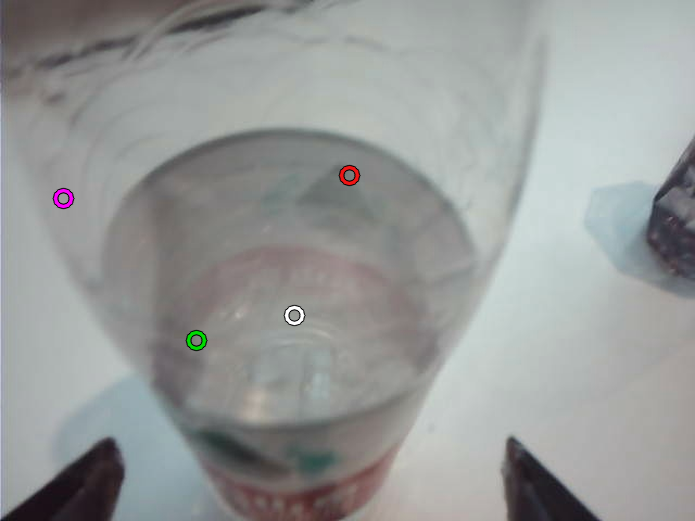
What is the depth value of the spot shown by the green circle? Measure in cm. It's 21.2 centimetres away.
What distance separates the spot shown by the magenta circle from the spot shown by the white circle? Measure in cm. I'd say 13.8 centimetres.
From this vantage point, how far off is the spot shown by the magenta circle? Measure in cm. I'd say 25.4 centimetres.
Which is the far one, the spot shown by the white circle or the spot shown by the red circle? The spot shown by the red circle is deeper.
